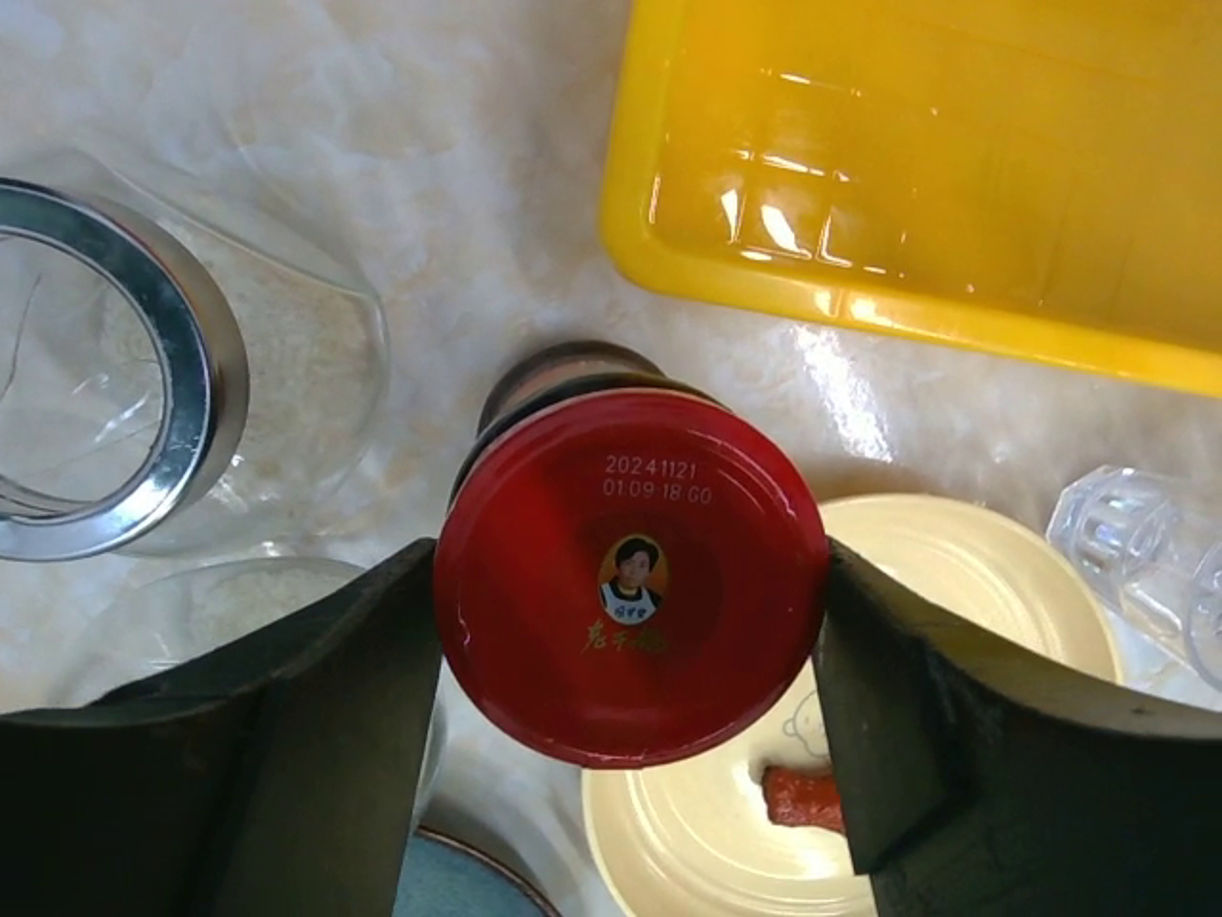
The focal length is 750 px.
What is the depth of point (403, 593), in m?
0.118
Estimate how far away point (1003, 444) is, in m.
0.270
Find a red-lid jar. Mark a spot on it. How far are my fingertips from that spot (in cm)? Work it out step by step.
Where the fingertips would meet: pixel (625, 556), depth ~ 14.9 cm
Red-lid jar: pixel (634, 543), depth ~ 11.8 cm
Forward = object depth - fingertip depth = 11.8 - 14.9 = -3.1 cm
Right of the fingertips ~ 0.1 cm
Down from the fingertips ~ -0.6 cm
Straight-line distance = sqrt(forward**2 + right**2 + down**2) = sqrt((-3.1)**2 + 0.1**2 + (-0.6)**2) = 3.2 cm
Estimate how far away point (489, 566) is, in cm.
11.6
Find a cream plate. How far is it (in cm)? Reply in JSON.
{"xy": [684, 841], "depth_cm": 27.9}
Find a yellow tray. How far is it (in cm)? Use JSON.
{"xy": [965, 172], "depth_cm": 24.5}
